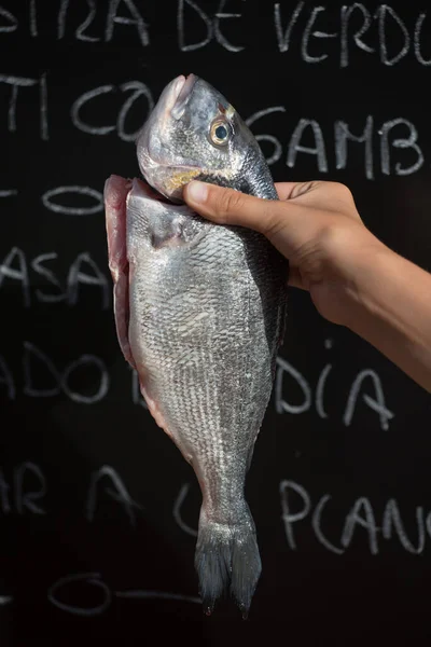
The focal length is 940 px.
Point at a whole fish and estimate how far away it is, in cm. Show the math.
Position in the image: (199, 312)
Opposite edges: (178, 79), (242, 609)
Size in the image = √((242 - 178)² + (609 - 79)²) = 534 px
True size ≈ 33.5 cm
Depth = focal length · true size / size in the image = 940 · 33.5 / 534 = 59.0 cm
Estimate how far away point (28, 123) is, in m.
0.858
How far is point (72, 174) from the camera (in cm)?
86.5
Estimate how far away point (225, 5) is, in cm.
84.6
